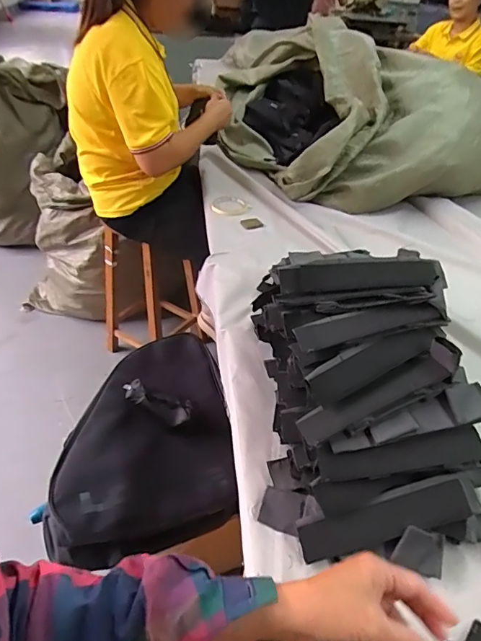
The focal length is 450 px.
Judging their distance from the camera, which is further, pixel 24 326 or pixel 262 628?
pixel 24 326

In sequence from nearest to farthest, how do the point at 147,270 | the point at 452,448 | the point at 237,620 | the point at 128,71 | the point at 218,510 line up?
the point at 237,620, the point at 452,448, the point at 218,510, the point at 128,71, the point at 147,270

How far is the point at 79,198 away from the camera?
162.0 cm

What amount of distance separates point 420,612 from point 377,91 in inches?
49.30

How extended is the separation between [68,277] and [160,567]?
5.110 ft

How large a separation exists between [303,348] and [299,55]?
1.407 m

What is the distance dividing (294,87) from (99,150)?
667 millimetres

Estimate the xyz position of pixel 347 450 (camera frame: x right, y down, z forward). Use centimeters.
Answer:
(12.0, 14.4, 49.5)

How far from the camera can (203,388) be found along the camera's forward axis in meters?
1.014

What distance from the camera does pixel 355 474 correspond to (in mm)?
485

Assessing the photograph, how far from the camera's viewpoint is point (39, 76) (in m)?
2.296

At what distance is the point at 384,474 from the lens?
19.05 inches

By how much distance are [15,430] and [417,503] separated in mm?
1431

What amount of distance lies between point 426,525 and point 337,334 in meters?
0.228

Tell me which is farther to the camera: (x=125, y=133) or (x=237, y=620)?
(x=125, y=133)

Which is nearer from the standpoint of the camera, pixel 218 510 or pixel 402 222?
pixel 218 510

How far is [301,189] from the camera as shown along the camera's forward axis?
3.676ft

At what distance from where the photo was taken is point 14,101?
2101mm

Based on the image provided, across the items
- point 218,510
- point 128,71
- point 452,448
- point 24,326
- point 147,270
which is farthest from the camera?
point 24,326

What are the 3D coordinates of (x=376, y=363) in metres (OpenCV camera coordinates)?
(0.163, 0.051, 0.528)

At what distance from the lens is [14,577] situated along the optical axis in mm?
337

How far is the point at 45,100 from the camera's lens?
223.6 cm

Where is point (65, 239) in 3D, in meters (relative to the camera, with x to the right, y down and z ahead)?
(-0.637, -0.299, 1.665)
